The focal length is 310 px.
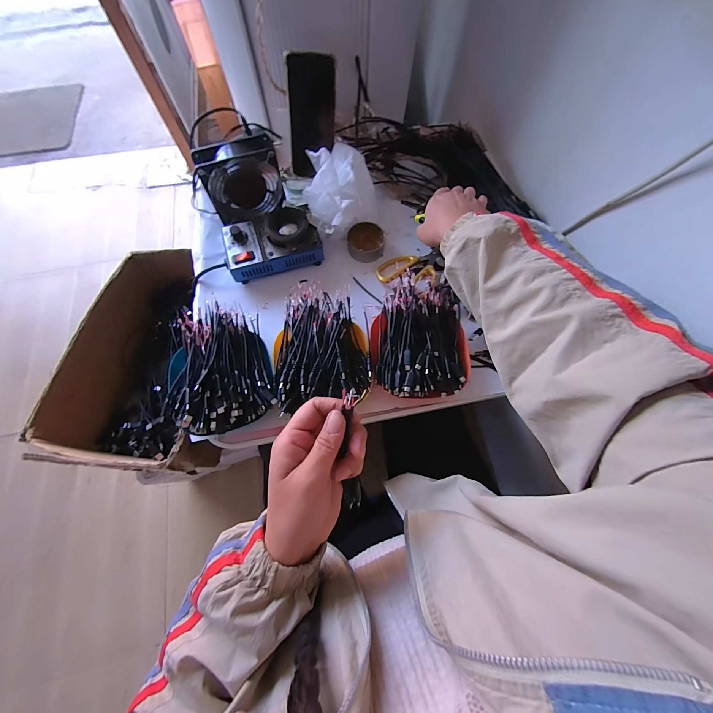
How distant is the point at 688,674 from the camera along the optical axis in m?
0.13

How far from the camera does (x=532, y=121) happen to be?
523mm

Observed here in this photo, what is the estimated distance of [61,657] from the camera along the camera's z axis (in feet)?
2.39

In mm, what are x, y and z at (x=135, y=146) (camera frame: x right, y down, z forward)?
(-999, -951, 1380)

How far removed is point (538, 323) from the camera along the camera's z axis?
0.920 feet

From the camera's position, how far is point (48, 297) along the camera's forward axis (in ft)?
3.60

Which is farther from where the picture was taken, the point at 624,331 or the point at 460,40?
the point at 460,40

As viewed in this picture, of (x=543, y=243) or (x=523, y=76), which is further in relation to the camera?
(x=523, y=76)

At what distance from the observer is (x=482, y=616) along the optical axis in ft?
0.62

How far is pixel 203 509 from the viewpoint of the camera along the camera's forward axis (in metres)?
0.90

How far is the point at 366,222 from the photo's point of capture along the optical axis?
1.734ft

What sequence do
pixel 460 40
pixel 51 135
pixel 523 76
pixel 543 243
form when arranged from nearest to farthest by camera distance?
pixel 543 243 → pixel 523 76 → pixel 460 40 → pixel 51 135

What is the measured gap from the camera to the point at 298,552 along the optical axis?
0.24 m

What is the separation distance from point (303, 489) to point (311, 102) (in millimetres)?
575

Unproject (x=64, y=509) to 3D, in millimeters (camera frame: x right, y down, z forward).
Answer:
(-803, 421, 840)

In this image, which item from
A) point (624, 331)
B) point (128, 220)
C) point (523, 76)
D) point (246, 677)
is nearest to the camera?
point (246, 677)

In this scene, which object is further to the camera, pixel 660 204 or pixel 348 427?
pixel 660 204

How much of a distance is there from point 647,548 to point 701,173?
38.2 centimetres

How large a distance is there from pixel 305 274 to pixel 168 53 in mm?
1217

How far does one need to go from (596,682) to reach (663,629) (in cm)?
4.1

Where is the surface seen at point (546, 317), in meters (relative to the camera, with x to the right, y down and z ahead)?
(0.172, -0.035, 0.276)

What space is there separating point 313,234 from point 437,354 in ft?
0.89

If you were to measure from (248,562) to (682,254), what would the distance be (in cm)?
54.6
